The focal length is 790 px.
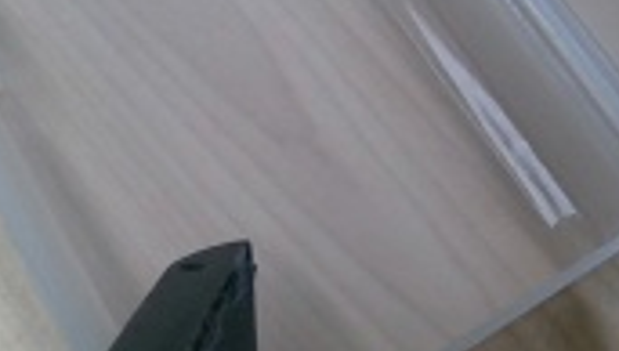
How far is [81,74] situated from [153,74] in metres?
0.011

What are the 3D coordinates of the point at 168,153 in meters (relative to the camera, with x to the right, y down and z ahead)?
(-0.021, -0.003, 0.122)

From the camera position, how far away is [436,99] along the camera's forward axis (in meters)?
0.122

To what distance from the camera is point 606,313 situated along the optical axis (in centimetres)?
10.8

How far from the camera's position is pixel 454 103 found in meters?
0.121

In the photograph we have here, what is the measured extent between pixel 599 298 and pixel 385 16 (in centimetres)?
5.5

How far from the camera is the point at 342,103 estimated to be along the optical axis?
4.83 inches

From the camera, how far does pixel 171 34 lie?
12.9 centimetres

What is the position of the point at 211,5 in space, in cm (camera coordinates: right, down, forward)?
(-1.5, -2.7, 13.0)

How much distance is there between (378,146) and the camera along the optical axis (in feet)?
0.393

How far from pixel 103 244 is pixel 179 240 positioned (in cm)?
1.1

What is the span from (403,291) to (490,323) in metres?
0.013

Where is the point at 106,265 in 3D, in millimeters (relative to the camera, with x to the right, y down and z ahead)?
(-29, 13, 117)

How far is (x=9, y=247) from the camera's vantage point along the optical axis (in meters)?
0.119

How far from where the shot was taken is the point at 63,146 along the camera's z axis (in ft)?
0.406

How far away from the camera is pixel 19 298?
11.6 centimetres

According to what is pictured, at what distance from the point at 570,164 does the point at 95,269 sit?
72 millimetres

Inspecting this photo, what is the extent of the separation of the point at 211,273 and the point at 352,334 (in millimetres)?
33
